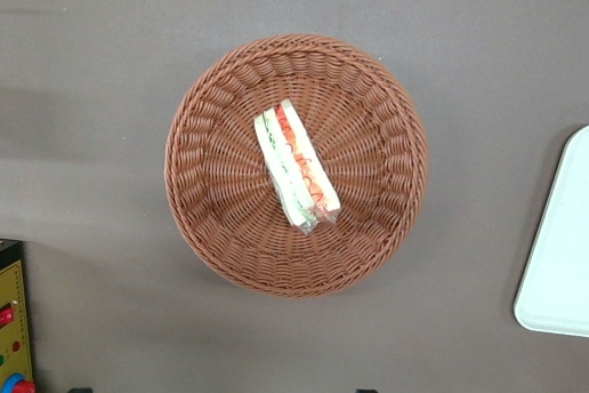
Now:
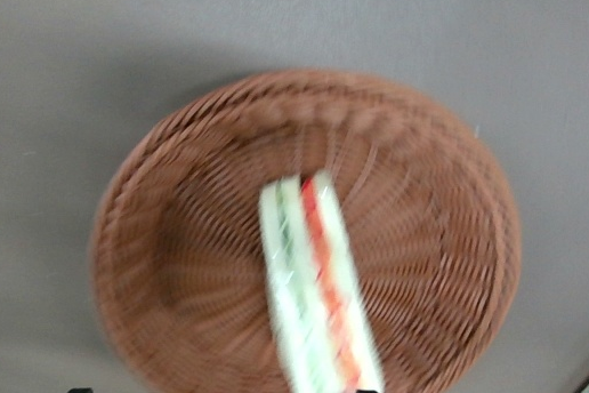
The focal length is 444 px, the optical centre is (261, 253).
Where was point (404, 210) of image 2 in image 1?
[348, 117]
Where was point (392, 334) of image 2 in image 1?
[369, 210]
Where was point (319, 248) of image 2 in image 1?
[289, 135]
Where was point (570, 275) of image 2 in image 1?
[484, 141]
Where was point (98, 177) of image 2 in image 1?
[164, 143]
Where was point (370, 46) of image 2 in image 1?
[299, 26]
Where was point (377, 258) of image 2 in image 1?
[339, 154]
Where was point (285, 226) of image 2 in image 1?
[270, 134]
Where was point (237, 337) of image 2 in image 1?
[266, 232]
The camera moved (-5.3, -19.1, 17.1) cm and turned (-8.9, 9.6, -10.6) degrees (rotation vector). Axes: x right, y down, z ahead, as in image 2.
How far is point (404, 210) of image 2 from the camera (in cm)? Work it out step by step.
Match in image 1: (348, 117)
Lens distortion: small
Corrected for the turn = (348, 117) rotated by (8.9, -9.6, 10.6) degrees = (306, 54)
Disparity in y = 54 - 210 = -156 px
Pixels from centre = 54 - 253 = -199 px
Depth = (focal length * move down - pixels from centre * move ahead) / disparity = (444 * (-19.1) - (-199) * 17.1) / (-156) = (-8480.4 - (-3402.9)) / (-156) = -5077.5 / (-156) = 32.5 cm
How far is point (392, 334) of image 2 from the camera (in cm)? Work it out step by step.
Match in image 1: (369, 210)
Lens distortion: small
Corrected for the turn = (369, 210) rotated by (8.9, -9.6, 10.6) degrees = (307, 155)
Disparity in y = 155 - 334 = -179 px
Pixels from centre = 155 - 253 = -98 px
Depth = (focal length * move down - pixels from centre * move ahead) / disparity = (444 * (-19.1) - (-98) * 17.1) / (-179) = (-8480.4 - (-1675.8)) / (-179) = -6804.6 / (-179) = 38.0 cm
